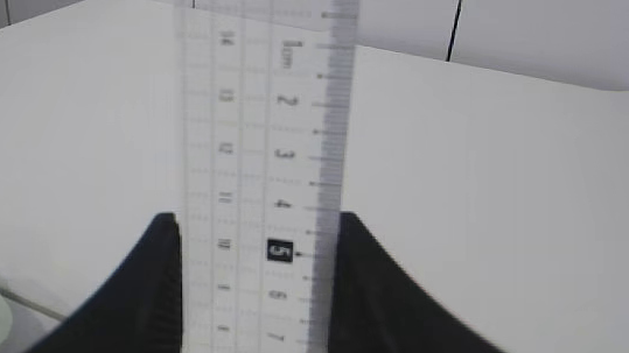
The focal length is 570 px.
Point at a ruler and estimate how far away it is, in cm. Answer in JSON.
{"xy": [267, 34], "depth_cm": 9.8}
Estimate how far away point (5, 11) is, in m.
1.130
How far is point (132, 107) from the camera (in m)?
0.605
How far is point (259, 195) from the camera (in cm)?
10.8
